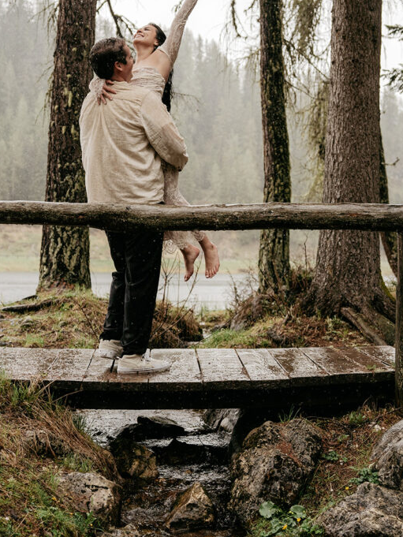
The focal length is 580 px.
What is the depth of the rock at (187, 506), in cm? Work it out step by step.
Endpoints: (165, 521), (215, 521)
Real size ≈ 29.9 cm
Size in pixels = 215 - 165 = 50 px
Distance from the camera = focal length · real size / size in pixels = 580 · 29.9 / 50 = 346.8 cm
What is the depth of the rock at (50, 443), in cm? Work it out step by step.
Endpoints: (23, 441), (69, 448)
Real size ≈ 29.1 cm
Size in pixels = √((69 - 23)² + (448 - 441)²) = 47 px
Distance from the camera = focal length · real size / size in pixels = 580 · 29.1 / 47 = 359.1 cm
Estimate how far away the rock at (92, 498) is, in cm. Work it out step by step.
Endpoints: (56, 475), (119, 512)
Real size ≈ 41.9 cm
Size in pixels = √((119 - 56)² + (512 - 475)²) = 73 px
Distance from the camera = focal length · real size / size in pixels = 580 · 41.9 / 73 = 332.9 cm
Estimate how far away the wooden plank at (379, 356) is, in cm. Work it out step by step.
Endpoints: (359, 347), (394, 369)
Real size ≈ 34.7 cm
Size in pixels = √((394 - 359)² + (369 - 347)²) = 41 px
Distance from the camera = focal length · real size / size in pixels = 580 · 34.7 / 41 = 490.9 cm
